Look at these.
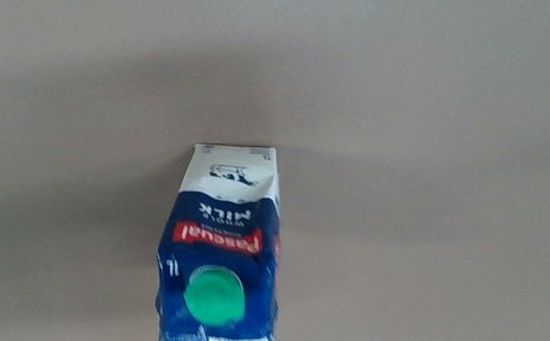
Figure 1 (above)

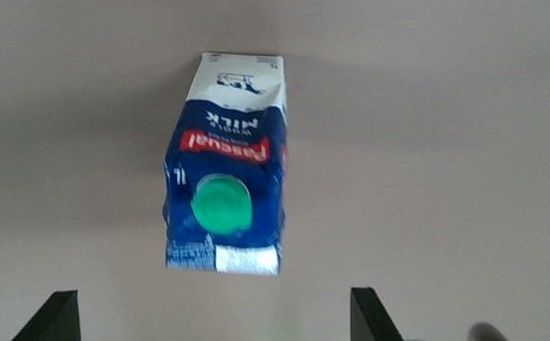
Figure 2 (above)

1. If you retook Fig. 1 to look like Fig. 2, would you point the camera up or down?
down
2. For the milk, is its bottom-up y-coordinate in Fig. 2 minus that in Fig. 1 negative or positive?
positive
